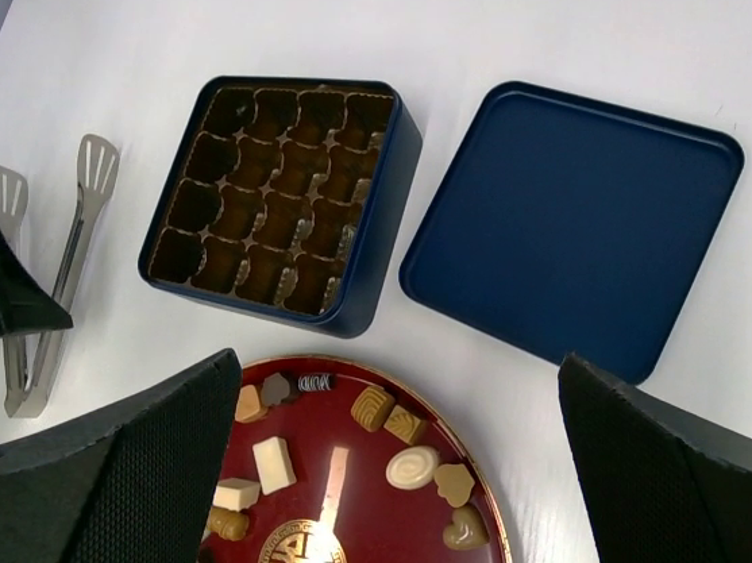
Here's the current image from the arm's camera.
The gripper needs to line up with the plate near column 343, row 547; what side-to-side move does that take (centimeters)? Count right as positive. -4.1
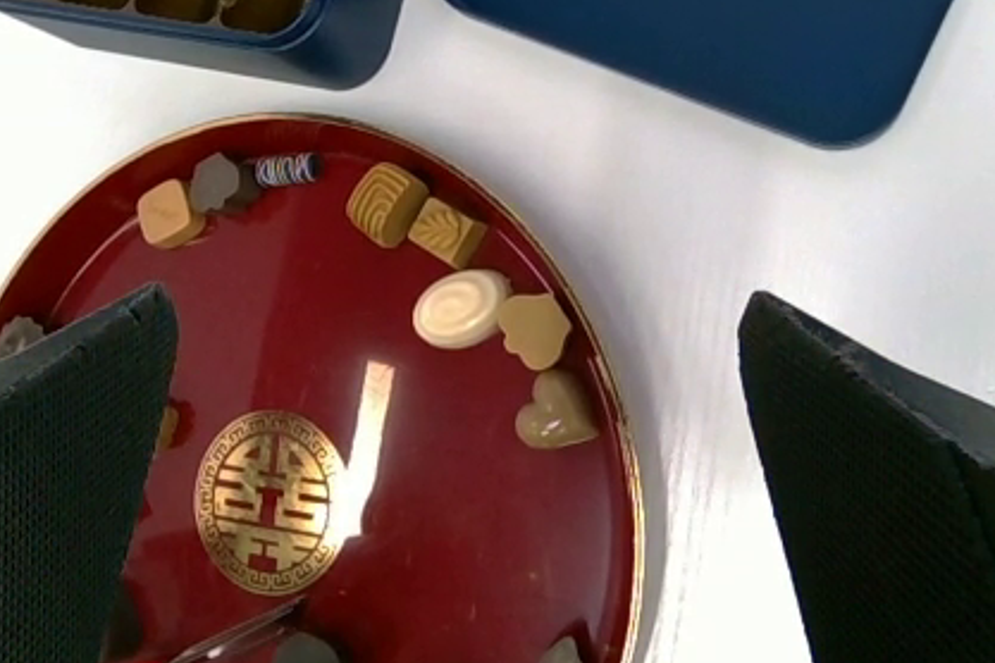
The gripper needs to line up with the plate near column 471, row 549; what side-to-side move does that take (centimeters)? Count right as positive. 0.3
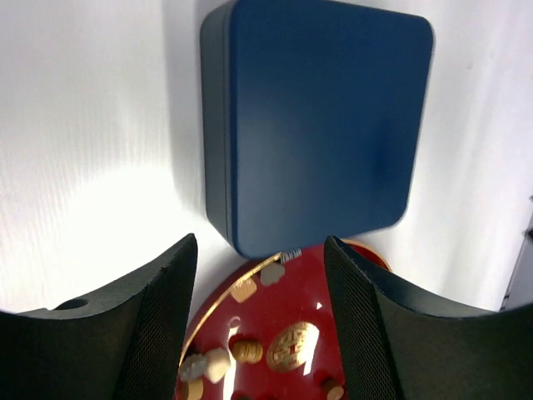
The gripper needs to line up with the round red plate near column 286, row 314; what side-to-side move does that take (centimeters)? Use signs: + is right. 2.5
